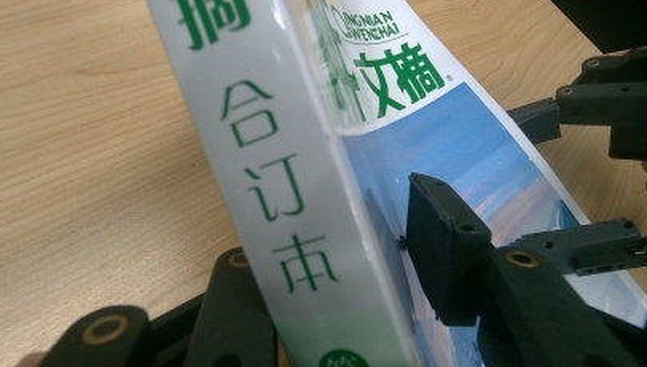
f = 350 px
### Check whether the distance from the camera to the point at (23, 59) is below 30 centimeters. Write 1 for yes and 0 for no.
1

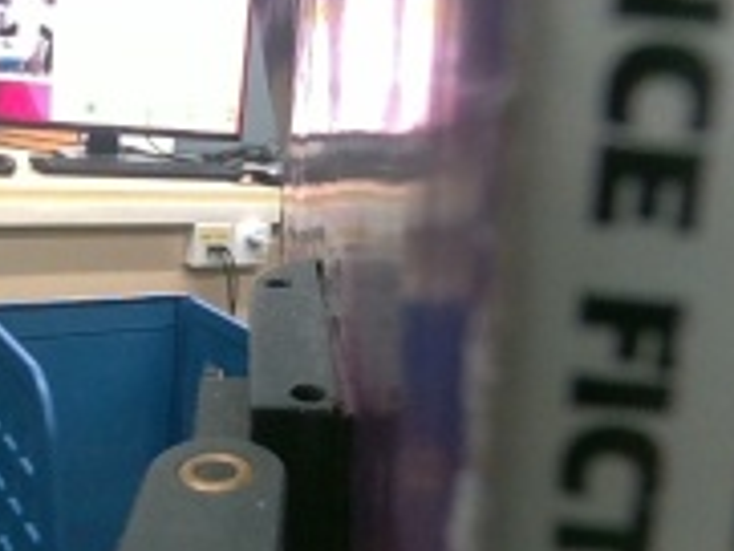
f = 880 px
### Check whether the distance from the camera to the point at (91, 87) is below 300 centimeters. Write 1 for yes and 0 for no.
1

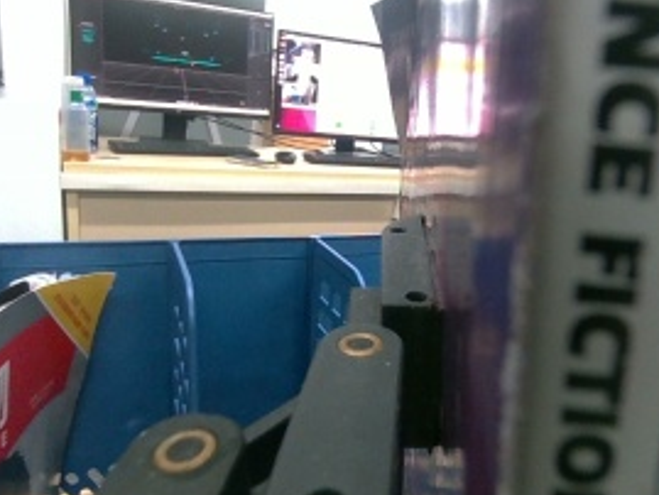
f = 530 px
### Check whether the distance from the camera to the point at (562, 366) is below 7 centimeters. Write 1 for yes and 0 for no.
1

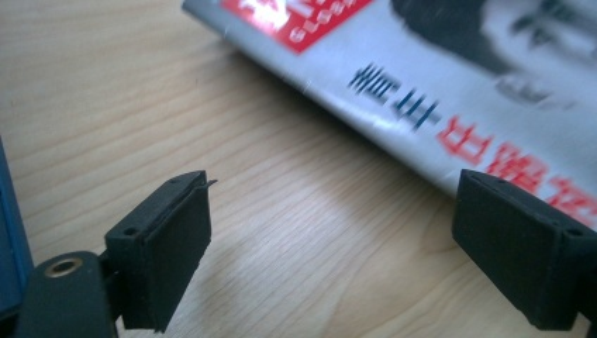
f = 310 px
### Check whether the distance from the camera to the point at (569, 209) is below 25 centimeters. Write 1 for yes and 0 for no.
1

